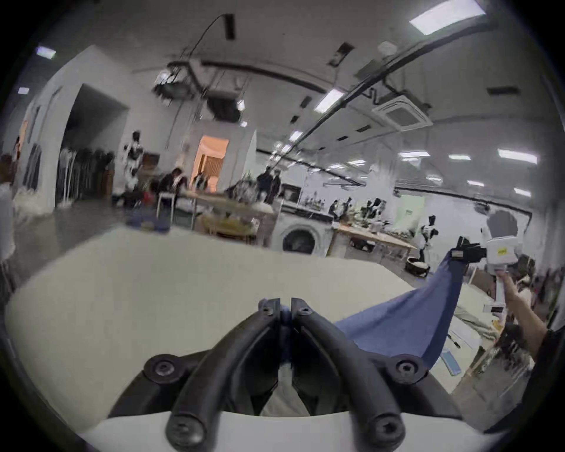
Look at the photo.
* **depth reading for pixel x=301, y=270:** 0.93 m
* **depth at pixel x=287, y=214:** 1.64 m
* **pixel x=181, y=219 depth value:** 3.13 m
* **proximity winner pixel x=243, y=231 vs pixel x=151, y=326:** Pixel x=151, y=326
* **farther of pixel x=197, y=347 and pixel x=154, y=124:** Pixel x=154, y=124
